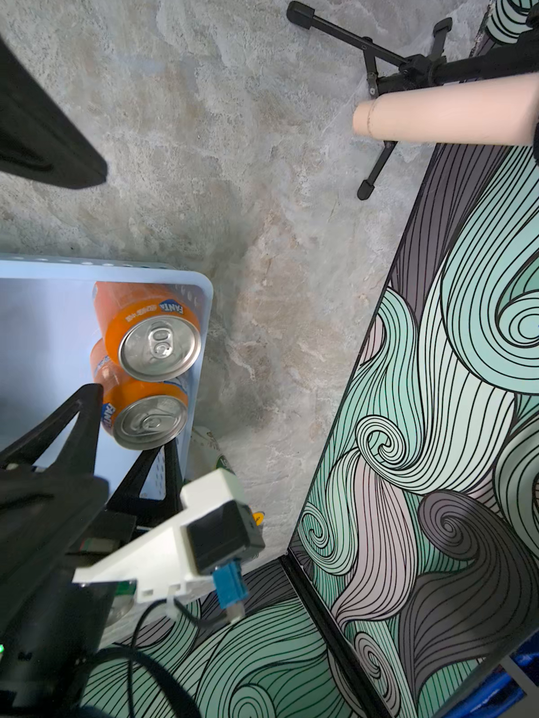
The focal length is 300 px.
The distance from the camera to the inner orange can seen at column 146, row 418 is 24.0 centimetres.
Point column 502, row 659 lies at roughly 30.7 centimetres from the camera.
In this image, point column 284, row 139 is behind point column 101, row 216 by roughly 3.8 centimetres.
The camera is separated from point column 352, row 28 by 26.2 centimetres.
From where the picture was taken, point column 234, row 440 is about 49.7 centimetres away.
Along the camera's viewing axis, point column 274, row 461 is 58.5 centimetres out.
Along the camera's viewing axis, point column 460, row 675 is 52.8 centimetres out.
